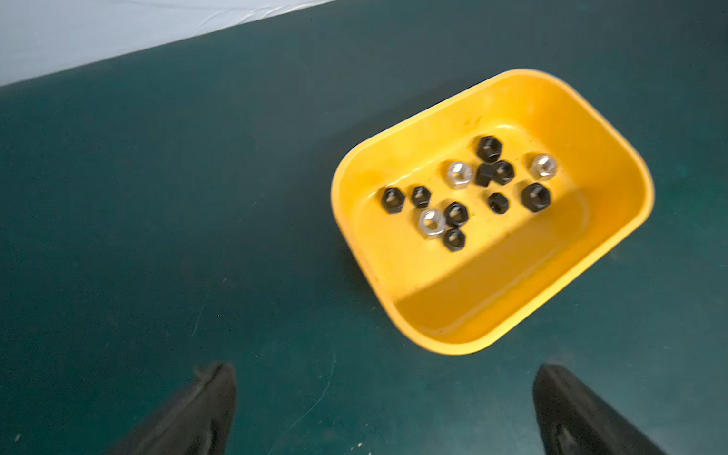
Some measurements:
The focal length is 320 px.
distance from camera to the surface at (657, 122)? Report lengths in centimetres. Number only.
33.8

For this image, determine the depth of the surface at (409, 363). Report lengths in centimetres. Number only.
25.7

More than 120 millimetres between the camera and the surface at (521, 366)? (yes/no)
yes

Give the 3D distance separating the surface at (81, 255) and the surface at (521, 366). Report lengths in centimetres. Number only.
37.3

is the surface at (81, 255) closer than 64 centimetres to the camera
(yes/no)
yes

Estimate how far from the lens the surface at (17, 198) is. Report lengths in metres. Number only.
0.305

